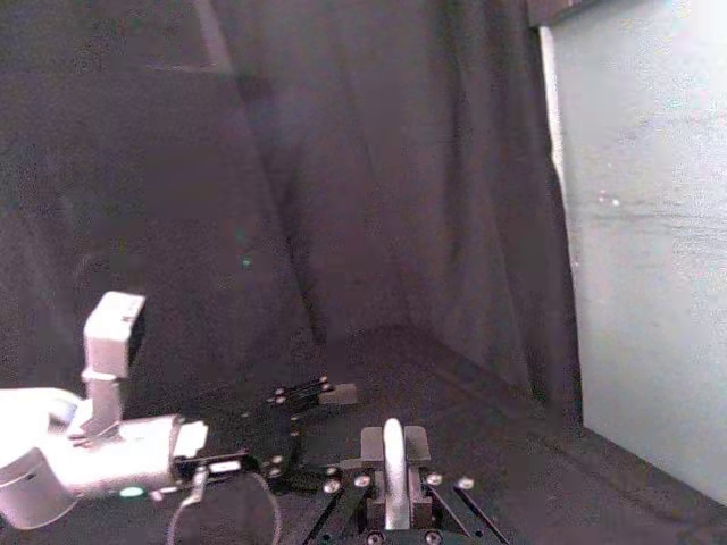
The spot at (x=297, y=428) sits 368 mm from the camera.
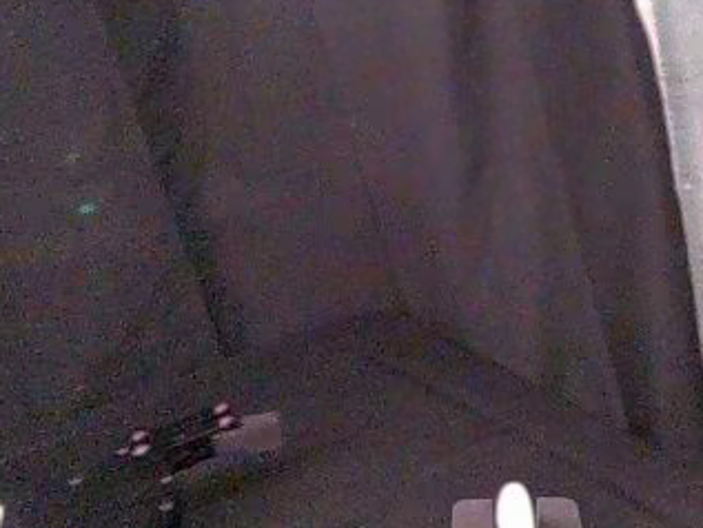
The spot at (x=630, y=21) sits 810 mm from the camera.
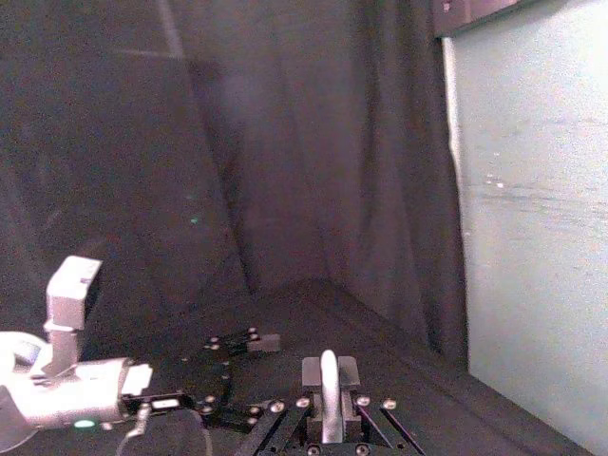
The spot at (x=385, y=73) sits 757 mm from the camera.
